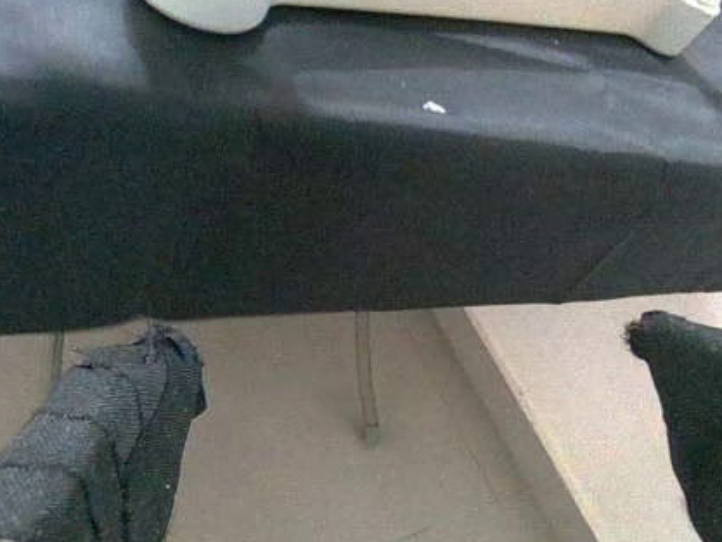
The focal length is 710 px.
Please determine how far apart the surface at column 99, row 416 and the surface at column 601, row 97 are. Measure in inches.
~13.5 inches.
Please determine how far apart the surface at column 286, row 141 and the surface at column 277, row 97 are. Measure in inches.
~0.6 inches.
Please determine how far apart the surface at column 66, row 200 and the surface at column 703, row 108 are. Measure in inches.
~14.2 inches.
